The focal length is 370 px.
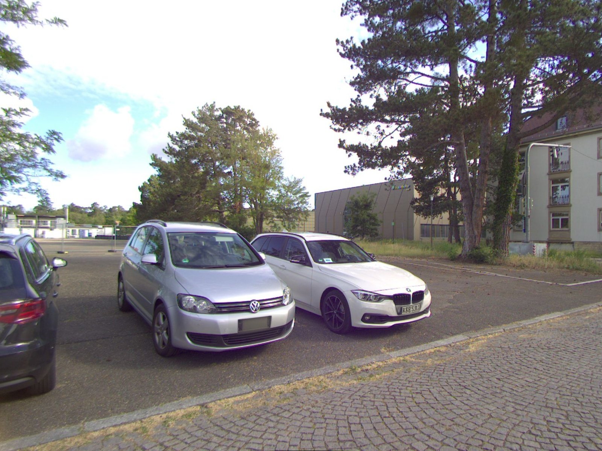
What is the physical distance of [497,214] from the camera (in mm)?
18024

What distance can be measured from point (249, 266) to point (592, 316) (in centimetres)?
672

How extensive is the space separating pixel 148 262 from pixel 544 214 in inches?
1813

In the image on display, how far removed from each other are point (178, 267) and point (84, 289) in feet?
16.1

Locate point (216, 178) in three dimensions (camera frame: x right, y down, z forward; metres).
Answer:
(-9.62, -5.15, 42.39)

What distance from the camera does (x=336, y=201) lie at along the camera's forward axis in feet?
239

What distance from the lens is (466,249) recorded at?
17522 mm

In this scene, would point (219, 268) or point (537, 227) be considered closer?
point (219, 268)

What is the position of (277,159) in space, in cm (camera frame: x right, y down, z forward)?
(-274, -742, 4344)

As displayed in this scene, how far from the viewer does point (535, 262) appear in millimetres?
15663

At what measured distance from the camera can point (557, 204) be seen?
39551 mm

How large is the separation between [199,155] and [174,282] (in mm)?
45210

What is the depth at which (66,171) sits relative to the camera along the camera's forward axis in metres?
13.0

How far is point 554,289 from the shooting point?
9943 mm

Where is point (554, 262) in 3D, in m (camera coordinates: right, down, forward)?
(10.70, 1.49, 15.40)

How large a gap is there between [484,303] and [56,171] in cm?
1365

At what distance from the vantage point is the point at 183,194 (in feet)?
145

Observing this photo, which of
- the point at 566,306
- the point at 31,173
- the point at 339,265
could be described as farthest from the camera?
the point at 31,173

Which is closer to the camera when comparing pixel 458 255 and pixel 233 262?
pixel 233 262

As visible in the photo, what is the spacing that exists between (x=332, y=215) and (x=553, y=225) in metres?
40.3

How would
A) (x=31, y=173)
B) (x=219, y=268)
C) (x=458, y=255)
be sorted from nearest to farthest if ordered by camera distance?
(x=219, y=268), (x=31, y=173), (x=458, y=255)

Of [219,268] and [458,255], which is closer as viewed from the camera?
[219,268]

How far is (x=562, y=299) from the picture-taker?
8.61 meters
